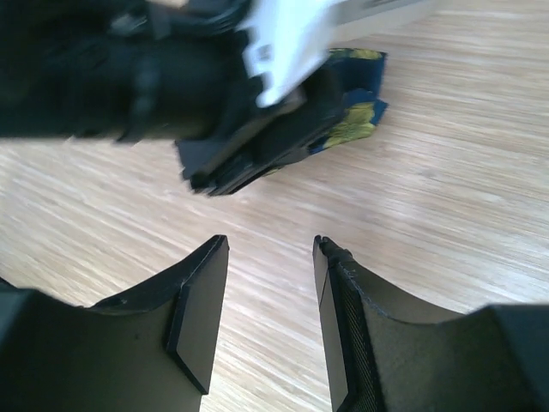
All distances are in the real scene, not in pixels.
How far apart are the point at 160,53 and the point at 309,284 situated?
184 millimetres

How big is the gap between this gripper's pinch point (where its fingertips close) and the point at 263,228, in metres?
0.11

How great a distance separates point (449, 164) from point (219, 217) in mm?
175

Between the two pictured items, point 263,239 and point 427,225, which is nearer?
point 427,225

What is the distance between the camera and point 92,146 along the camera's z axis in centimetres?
34.5

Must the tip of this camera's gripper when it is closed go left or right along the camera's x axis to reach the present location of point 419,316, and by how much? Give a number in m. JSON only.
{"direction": "right", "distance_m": 0.033}

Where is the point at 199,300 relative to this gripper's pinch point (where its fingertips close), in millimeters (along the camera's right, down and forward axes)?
(-19, 9, -53)

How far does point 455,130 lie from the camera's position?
0.21 metres

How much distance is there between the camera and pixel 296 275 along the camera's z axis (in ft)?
0.82

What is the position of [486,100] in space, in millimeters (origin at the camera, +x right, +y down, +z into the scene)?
(131, -65, 207)

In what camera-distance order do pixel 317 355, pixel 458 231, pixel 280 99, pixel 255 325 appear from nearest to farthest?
pixel 280 99 < pixel 458 231 < pixel 317 355 < pixel 255 325

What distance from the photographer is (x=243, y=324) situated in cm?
26.7

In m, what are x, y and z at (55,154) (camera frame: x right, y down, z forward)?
(-0.244, -0.057, 0.367)

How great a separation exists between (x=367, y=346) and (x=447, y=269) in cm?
16.4

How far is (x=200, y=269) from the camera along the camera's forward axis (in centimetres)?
10.4

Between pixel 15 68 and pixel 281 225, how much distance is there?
0.19 metres

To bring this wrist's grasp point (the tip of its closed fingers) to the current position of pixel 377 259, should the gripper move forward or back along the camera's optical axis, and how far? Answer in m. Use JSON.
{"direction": "forward", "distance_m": 0.080}

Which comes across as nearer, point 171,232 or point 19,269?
point 171,232

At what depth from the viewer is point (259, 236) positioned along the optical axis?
0.27 m

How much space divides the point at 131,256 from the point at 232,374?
143 millimetres

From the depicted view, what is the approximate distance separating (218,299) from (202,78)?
0.08m

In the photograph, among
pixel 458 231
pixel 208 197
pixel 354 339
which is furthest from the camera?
pixel 208 197

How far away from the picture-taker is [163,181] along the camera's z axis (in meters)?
0.30

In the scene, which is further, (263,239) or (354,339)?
(263,239)

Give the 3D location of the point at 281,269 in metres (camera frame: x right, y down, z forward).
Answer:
(0.005, 0.049, 0.256)

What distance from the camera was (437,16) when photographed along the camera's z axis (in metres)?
0.22

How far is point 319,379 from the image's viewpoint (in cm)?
24.1
